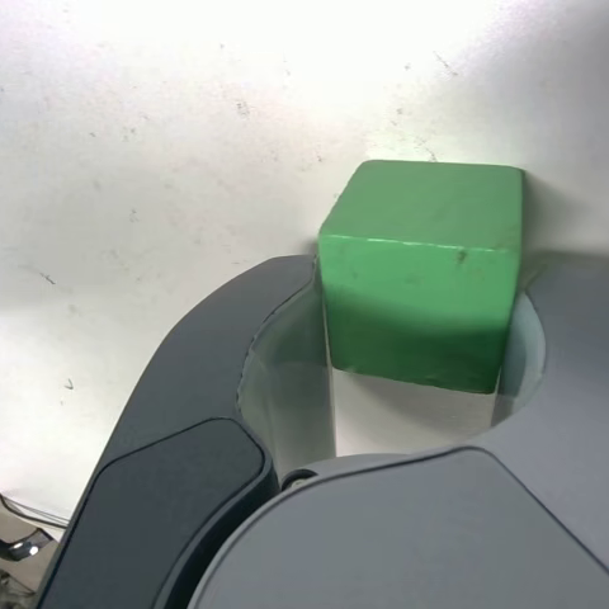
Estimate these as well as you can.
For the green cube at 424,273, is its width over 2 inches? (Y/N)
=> N
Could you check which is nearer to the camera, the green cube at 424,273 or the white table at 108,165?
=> green cube
